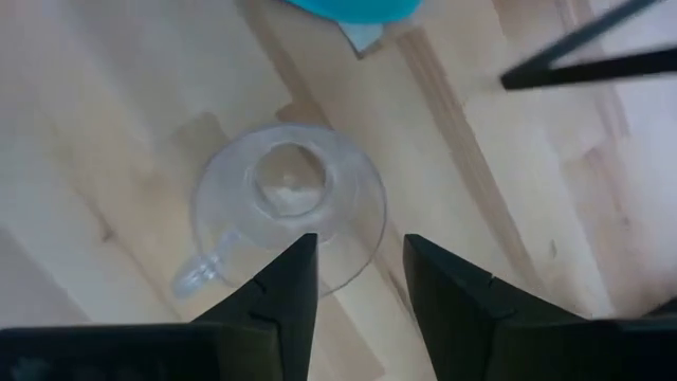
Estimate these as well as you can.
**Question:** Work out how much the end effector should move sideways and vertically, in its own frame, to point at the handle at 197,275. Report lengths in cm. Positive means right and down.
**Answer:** -9.8, 7.0

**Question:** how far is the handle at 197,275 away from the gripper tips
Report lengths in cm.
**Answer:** 14.7

